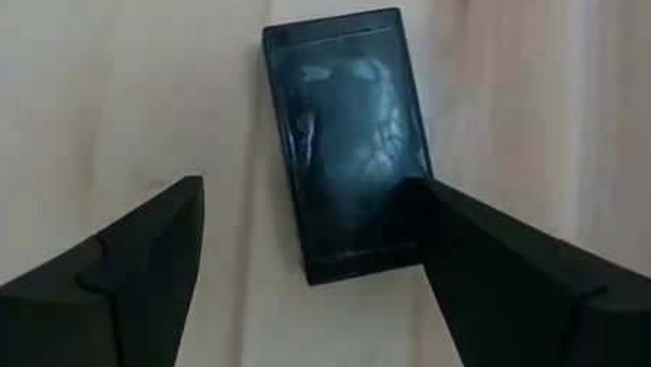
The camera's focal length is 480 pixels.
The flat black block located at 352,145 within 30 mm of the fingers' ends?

Yes

